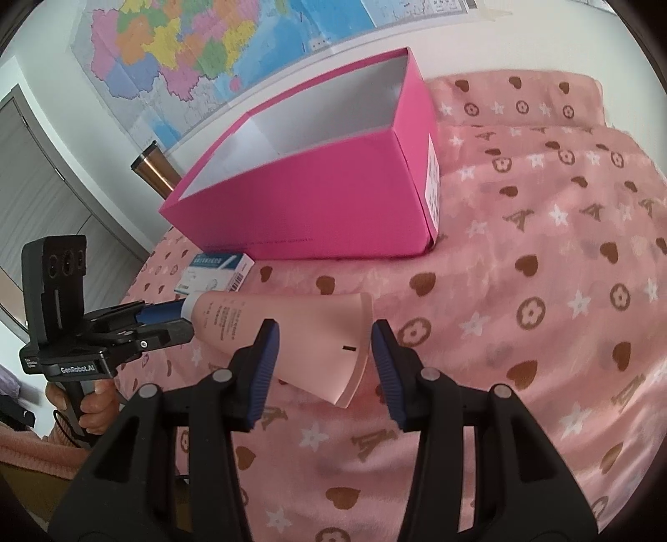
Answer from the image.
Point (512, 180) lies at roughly 17.6 cm from the camera.
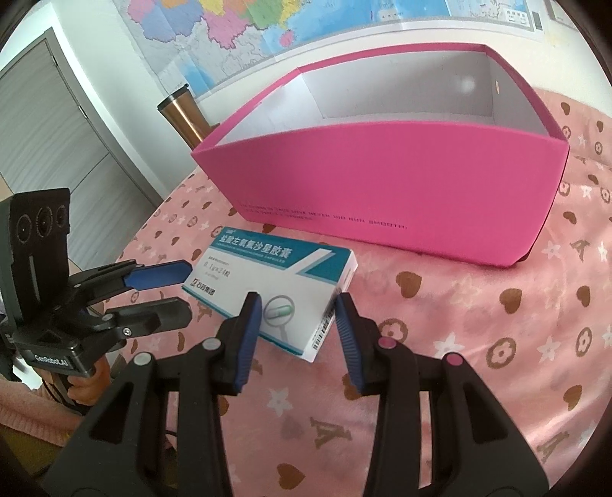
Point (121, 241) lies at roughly 115.4 cm from the camera.
